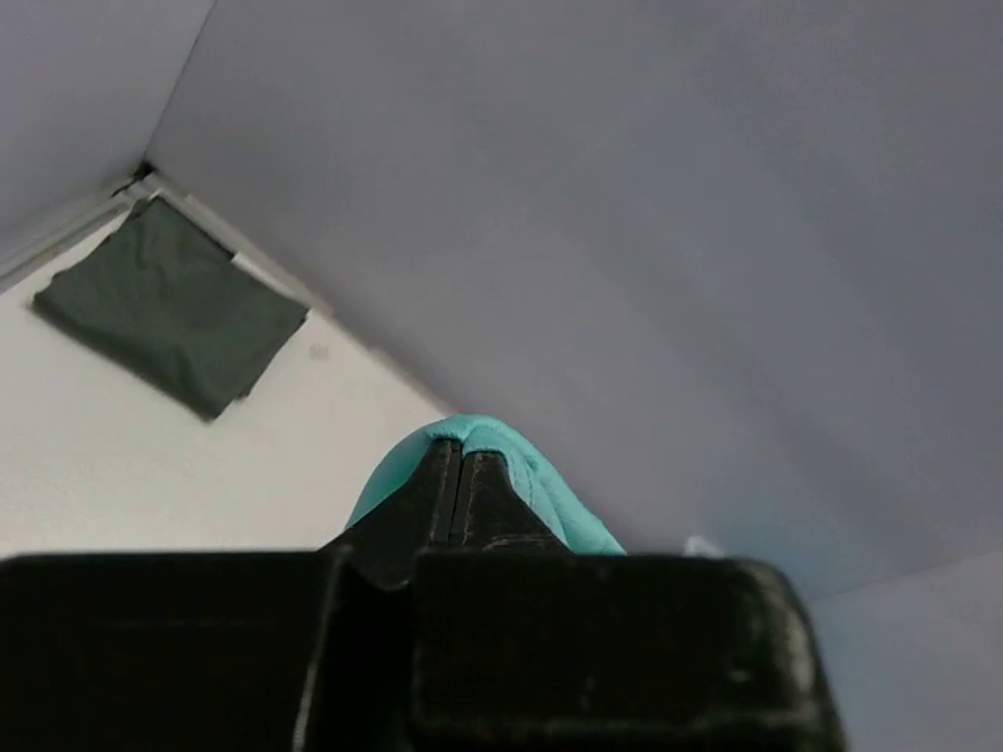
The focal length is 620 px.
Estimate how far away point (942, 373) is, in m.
0.718
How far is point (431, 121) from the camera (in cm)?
66.4
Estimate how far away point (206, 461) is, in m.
0.614
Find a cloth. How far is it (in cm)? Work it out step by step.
Location: (159, 298)
Endpoints: (94, 252), (259, 374)
Apparent size = √((259 − 94)² + (374 − 252)²) = 205 px
Real size ≈ 20.1 cm
Depth = focal length × real size / apparent size = 620 × 20.1 / 205 = 60.8 cm
